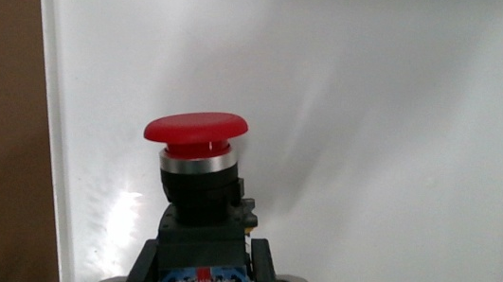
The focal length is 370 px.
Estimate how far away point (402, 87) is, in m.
0.200
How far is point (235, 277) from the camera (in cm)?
13.4
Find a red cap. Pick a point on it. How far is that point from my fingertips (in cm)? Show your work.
Where the fingertips would meet: pixel (206, 257), depth ≈ 16.4 cm
Red cap: pixel (193, 136), depth ≈ 13.2 cm
Forward = object depth - fingertip depth = 13.2 - 16.4 = -3.2 cm
Right of the fingertips ≈ -0.2 cm
Down from the fingertips ≈ -5.5 cm
Distance = sqrt(forward^2 + right^2 + down^2) = sqrt((-3.2)^2 + (-0.2)^2 + (-5.5)^2) = 6.4 cm
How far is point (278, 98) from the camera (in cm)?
20.2
